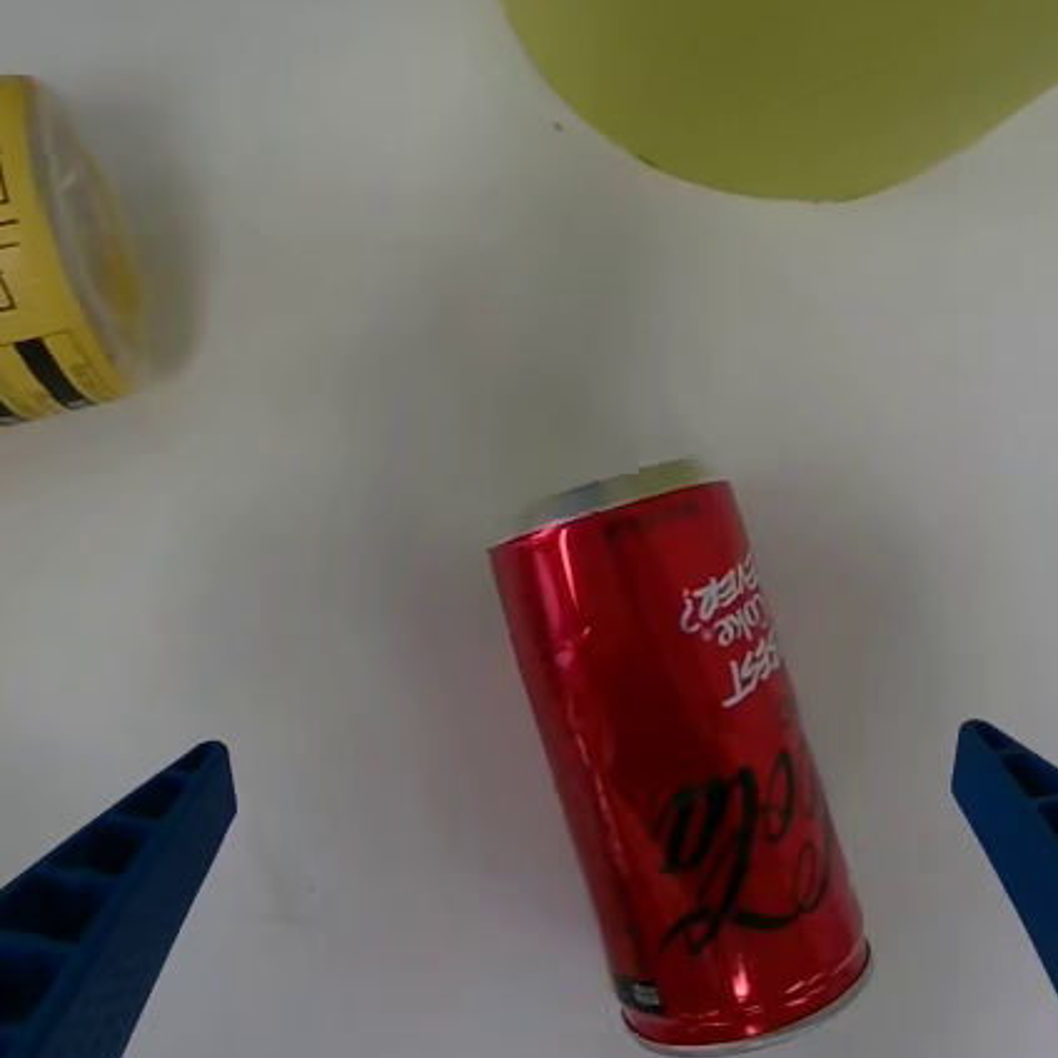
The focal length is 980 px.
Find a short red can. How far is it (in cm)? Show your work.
Location: (679, 752)
Edge pixels: (597, 482), (764, 1041)
Size in pixels = sqrt((764 - 597)^2 + (1041 - 482)^2) = 583 px
True size: about 10.4 cm
Distance = focal length * true size / size in pixels = 980 * 10.4 / 583 = 17.5 cm
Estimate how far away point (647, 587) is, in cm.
17.9
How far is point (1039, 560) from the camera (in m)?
0.25
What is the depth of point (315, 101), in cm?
23.8
